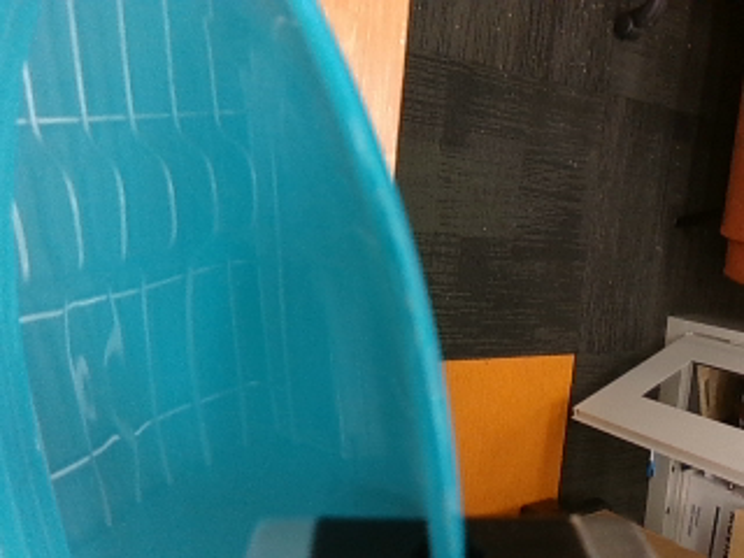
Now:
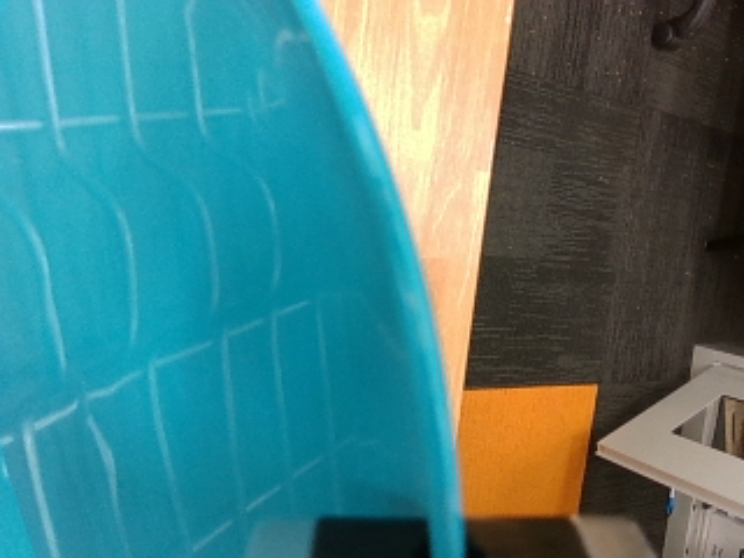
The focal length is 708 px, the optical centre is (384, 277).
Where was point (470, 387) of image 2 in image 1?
[451, 357]
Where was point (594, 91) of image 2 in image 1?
[559, 81]
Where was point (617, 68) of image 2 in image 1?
[581, 59]
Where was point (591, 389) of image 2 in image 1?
[568, 358]
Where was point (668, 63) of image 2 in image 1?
[631, 52]
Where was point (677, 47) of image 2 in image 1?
[638, 36]
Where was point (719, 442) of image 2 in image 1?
[694, 406]
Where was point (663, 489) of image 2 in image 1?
[643, 452]
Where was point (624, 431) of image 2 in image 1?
[600, 396]
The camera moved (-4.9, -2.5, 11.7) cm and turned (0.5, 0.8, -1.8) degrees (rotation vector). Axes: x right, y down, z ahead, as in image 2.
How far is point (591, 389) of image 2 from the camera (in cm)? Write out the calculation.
In image 1: (568, 358)
Lens distortion: small
Corrected for the turn = (568, 358) rotated by (-0.5, -0.8, 1.8) degrees = (555, 370)
Shift in x = 555 - 591 = -36 px
Pixels from centre = 555 - 384 = 171 px
Depth = (focal length * move right - pixels from centre * move ahead) / shift = (708 * (-4.9) - 171 * 11.7) / (-36) = (-3469.2 - 2000.7) / (-36) = -5469.9 / (-36) = 151.9 cm
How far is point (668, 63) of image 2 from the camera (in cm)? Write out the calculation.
In image 1: (631, 52)
Lens distortion: small
Corrected for the turn = (631, 52) rotated by (-0.5, -0.8, 1.8) degrees = (626, 67)
Shift in x = 626 - 668 = -42 px
Pixels from centre = 626 - 384 = 242 px
Depth = (focal length * move right - pixels from centre * move ahead) / shift = (708 * (-4.9) - 242 * 11.7) / (-42) = (-3469.2 - 2831.4) / (-42) = -6300.6 / (-42) = 150.0 cm
